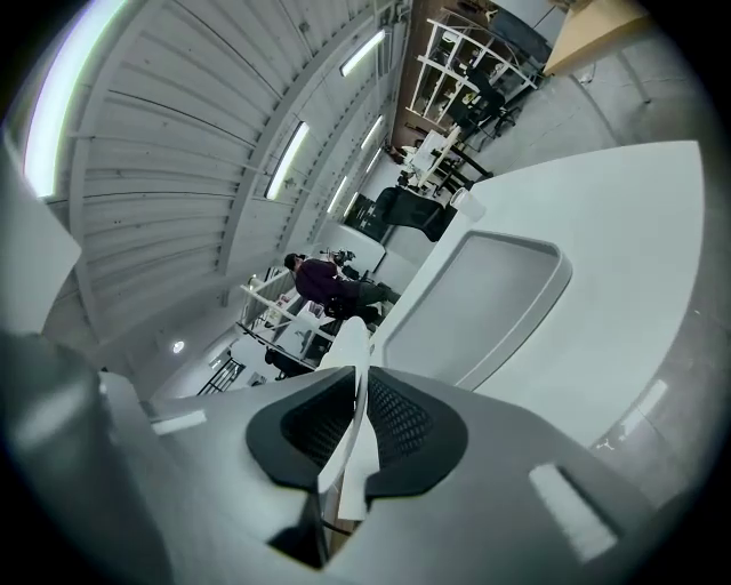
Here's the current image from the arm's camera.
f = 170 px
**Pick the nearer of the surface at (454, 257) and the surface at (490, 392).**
The surface at (490, 392).

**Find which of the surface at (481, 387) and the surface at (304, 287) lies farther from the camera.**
The surface at (304, 287).

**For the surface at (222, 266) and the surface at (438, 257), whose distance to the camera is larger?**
The surface at (222, 266).

